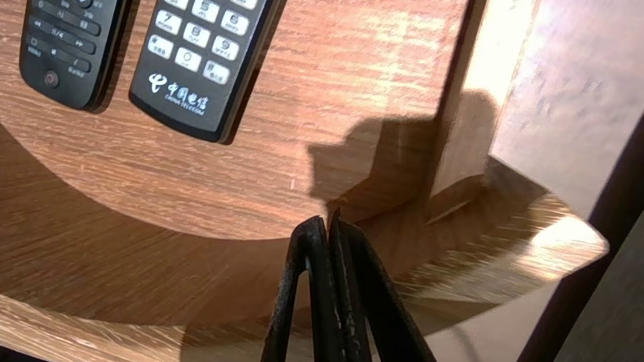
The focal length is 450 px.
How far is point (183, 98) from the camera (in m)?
0.20
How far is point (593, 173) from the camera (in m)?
0.56
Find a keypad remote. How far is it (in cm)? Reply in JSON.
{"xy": [210, 24], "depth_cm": 18.8}
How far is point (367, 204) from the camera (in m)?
0.20
